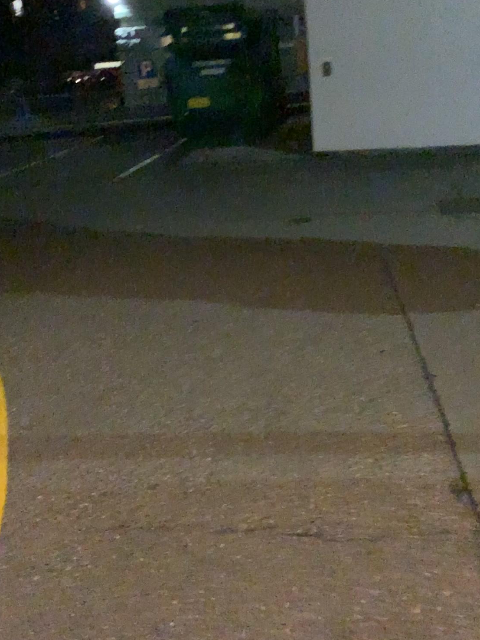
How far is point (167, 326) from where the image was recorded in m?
4.42

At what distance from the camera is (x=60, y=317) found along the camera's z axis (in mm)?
4863

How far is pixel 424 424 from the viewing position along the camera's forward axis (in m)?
2.94

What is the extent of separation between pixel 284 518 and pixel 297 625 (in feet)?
1.62

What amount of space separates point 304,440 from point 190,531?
0.72 meters

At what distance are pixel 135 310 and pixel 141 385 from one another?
51.7 inches

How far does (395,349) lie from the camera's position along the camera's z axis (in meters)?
3.77

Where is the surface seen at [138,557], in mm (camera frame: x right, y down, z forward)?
(-325, 761, 2274)

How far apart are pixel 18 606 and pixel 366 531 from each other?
1092 millimetres

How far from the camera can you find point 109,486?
2722mm

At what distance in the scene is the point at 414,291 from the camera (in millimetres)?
4735

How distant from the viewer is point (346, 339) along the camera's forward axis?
3.97m

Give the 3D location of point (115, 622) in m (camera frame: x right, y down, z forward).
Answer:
(-0.35, 0.85, 2.01)

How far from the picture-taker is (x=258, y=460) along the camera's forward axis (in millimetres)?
2796

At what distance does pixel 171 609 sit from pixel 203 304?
9.73 feet

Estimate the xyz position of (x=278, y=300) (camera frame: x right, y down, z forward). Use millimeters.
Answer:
(267, -134, 4780)

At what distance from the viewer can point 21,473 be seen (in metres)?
2.88
